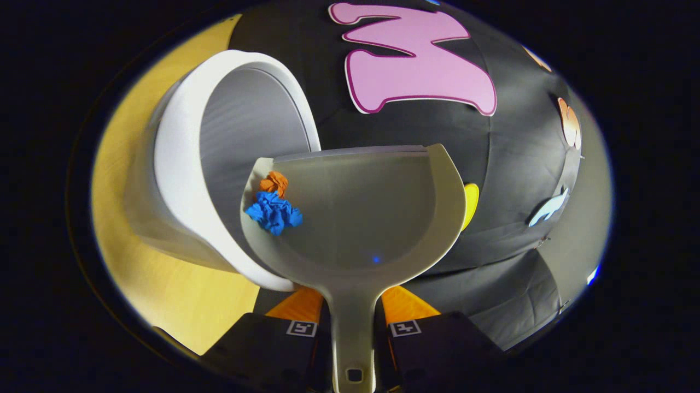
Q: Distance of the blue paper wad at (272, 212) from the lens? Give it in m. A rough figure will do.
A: The blue paper wad at (272, 212) sits about 0.14 m away.
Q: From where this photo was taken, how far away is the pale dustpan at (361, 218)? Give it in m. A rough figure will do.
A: 0.16 m or so.
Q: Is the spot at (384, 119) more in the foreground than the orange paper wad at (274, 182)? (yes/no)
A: No.
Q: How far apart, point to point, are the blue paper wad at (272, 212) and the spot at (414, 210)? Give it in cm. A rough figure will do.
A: roughly 13 cm
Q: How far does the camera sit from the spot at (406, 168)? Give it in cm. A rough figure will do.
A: The depth is 16 cm.
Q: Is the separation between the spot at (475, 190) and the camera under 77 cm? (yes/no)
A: Yes.
